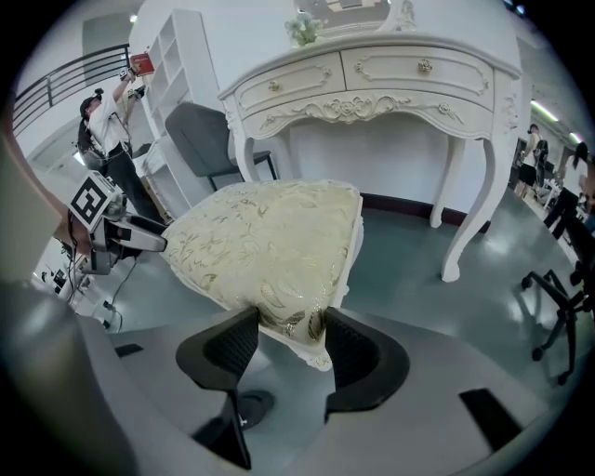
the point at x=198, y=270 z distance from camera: 12.5 centimeters.
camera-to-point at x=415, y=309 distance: 40.2 centimeters.
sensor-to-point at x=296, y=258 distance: 11.2 centimeters.
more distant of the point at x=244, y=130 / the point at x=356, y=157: The point at x=356, y=157.
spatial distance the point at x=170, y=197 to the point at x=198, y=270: 159.4 centimeters.
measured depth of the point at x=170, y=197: 111.1 centimeters.
